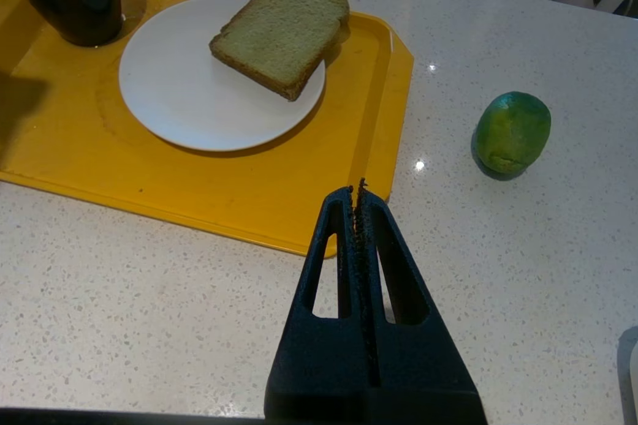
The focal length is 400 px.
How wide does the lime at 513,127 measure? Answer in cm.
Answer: 6.0 cm.
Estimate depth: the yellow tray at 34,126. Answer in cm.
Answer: 38.1 cm.
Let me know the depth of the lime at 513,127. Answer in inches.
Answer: 13.5 in.
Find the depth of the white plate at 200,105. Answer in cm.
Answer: 37.4 cm.
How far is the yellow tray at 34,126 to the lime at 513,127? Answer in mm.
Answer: 446 mm.
